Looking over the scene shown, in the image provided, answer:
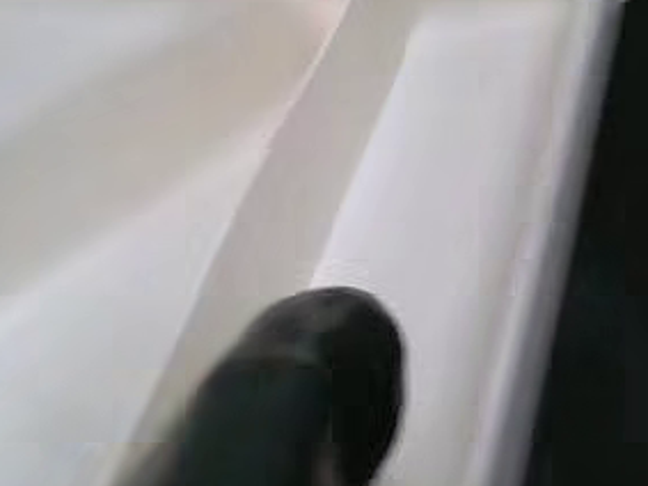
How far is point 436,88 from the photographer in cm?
20.4

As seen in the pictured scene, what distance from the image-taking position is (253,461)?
0.224ft

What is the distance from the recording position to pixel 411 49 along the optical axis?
0.210 m

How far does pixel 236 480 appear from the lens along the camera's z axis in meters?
0.067

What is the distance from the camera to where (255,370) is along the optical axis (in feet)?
0.253

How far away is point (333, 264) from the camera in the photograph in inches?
6.81

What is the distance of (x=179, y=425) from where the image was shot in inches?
2.84

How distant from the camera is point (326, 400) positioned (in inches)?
3.03
